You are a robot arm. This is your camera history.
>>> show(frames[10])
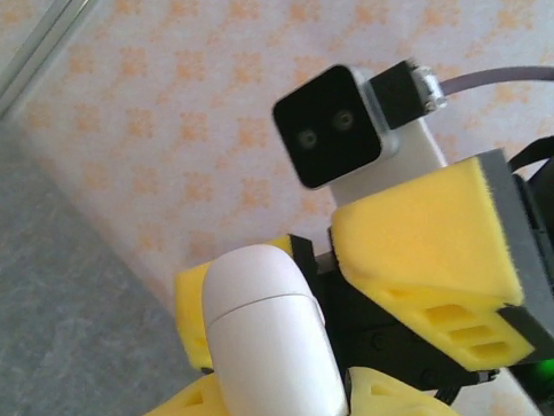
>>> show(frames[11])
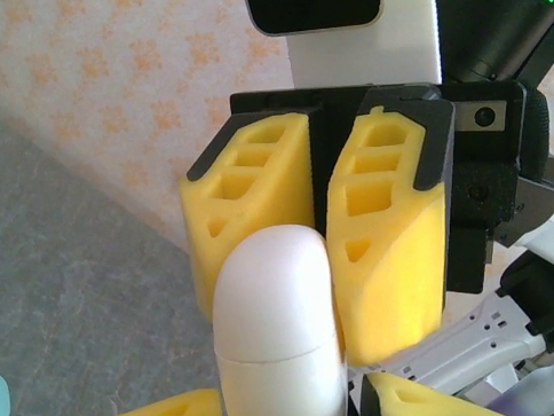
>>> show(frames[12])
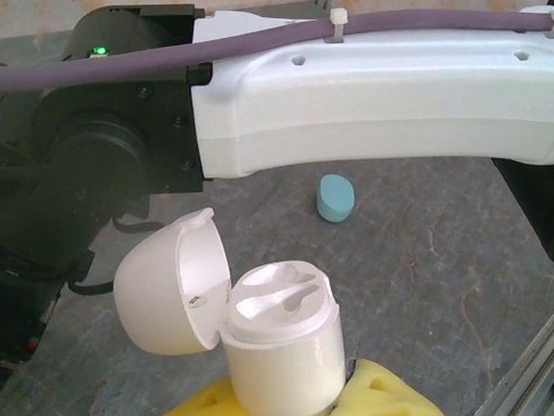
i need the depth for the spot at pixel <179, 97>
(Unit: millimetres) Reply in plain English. Along the camera's viewing axis, the spot at pixel <179, 97> is 171 mm out.
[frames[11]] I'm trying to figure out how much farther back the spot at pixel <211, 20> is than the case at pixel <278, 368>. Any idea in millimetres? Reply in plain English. The depth gap between the case at pixel <278, 368> and the farther spot at pixel <211, 20> is 611 mm.
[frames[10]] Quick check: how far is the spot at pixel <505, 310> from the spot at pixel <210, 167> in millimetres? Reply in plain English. distance from the spot at pixel <505, 310> to the spot at pixel <210, 167> is roughly 655 mm
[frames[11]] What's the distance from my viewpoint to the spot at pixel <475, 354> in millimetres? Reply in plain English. The camera sees the spot at pixel <475, 354> at a depth of 427 mm.
